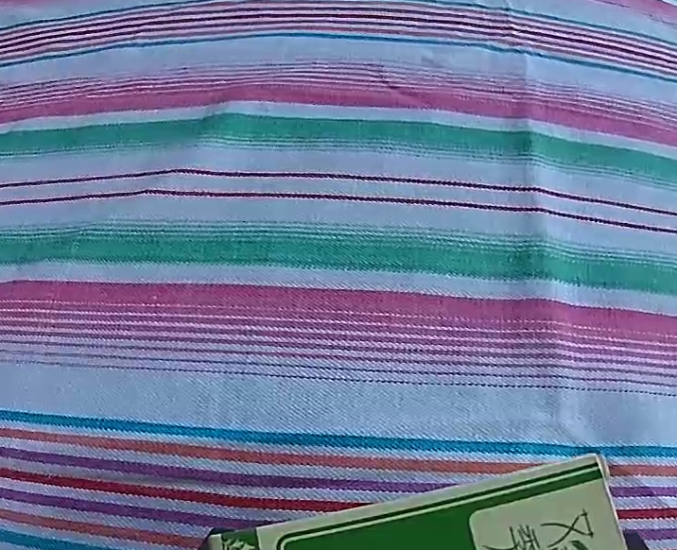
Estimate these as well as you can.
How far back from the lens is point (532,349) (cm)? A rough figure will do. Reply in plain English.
Its depth is about 13 centimeters.
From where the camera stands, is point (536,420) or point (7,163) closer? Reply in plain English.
Looks like point (536,420).
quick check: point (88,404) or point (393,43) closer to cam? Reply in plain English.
Point (88,404), I think.
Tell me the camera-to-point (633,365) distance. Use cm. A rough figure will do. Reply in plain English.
Roughly 13 centimeters.
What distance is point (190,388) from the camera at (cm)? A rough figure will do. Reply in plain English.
Somewhere near 13 centimeters.
